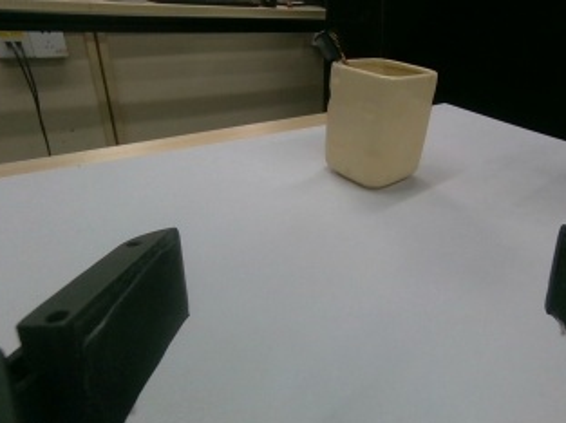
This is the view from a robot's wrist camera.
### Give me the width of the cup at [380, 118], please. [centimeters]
About 9.8 centimeters

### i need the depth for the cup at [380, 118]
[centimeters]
About 34.8 centimeters

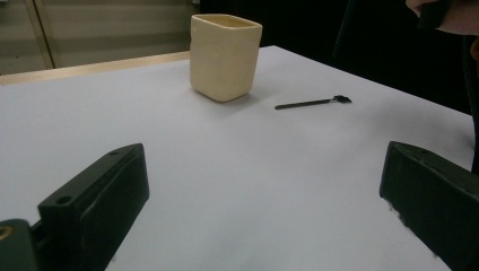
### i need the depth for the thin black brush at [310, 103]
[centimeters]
About 40.9 centimeters

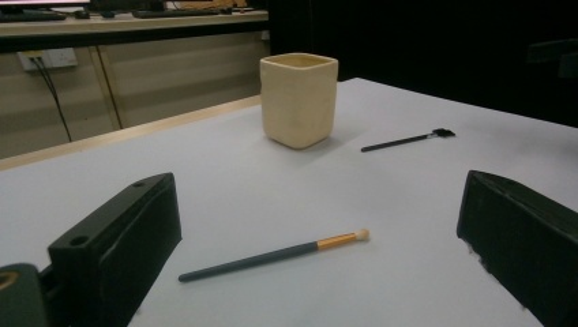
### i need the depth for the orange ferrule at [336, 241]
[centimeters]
About 24.6 centimeters

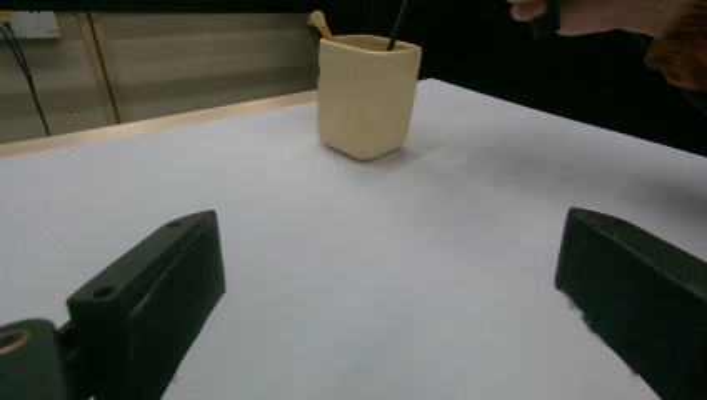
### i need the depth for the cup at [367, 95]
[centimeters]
About 33.4 centimeters

